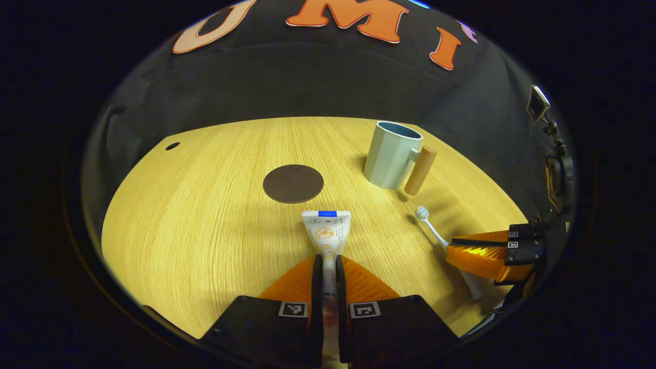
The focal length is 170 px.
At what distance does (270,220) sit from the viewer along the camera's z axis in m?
0.200

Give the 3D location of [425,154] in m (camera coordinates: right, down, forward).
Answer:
(0.120, -0.049, 0.173)

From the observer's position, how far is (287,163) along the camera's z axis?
295 millimetres

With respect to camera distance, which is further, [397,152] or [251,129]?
[251,129]

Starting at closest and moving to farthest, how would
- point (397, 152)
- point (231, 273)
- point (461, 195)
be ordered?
point (231, 273)
point (397, 152)
point (461, 195)

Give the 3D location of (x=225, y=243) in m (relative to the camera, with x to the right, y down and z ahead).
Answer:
(-0.126, 0.077, 0.166)

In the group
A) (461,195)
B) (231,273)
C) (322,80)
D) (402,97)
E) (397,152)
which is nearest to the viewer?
(231,273)

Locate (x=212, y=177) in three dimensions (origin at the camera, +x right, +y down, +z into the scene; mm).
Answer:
(-217, -25, 256)

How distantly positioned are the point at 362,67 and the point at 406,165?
1.373 ft

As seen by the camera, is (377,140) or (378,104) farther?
(378,104)

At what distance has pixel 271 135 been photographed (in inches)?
15.05

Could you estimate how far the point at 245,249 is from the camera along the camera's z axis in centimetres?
16.5

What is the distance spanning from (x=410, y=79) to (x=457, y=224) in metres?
0.570

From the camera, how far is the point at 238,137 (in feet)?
1.225

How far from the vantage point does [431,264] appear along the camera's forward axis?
0.530ft

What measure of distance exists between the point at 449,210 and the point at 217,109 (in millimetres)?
671

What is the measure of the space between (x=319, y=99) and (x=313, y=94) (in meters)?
0.027

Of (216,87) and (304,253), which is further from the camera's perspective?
(216,87)

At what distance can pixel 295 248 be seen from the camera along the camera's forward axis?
0.175 meters

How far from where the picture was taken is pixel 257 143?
0.351m

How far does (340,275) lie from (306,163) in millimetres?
239

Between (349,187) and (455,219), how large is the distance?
0.670 feet

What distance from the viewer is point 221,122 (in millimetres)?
419
